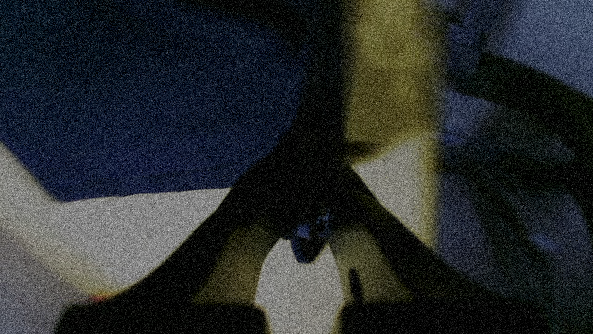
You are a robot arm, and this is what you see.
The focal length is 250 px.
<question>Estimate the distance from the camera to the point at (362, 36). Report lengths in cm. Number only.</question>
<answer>14.4</answer>
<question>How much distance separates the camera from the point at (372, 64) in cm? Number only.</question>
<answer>15.3</answer>
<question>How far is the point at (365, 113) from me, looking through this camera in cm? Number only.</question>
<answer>17.0</answer>
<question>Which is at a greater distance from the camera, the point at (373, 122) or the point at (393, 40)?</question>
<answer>point at (373, 122)</answer>
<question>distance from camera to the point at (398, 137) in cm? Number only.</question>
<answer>17.9</answer>
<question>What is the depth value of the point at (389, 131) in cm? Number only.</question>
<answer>17.7</answer>
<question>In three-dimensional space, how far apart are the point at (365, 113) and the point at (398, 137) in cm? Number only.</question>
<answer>3.1</answer>
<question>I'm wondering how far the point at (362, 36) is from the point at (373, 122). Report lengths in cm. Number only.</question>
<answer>5.5</answer>
